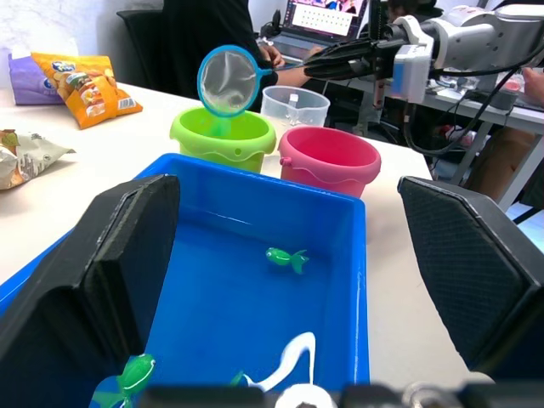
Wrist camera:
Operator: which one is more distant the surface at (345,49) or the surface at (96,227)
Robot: the surface at (345,49)
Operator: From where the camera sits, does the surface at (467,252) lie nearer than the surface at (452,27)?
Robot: yes
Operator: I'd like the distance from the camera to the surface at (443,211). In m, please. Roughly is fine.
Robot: 0.08 m
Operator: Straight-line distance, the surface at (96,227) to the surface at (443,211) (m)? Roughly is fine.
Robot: 0.07 m
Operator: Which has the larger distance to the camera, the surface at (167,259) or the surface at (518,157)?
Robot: the surface at (518,157)
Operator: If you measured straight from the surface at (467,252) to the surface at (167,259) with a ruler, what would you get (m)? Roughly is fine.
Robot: 0.07 m
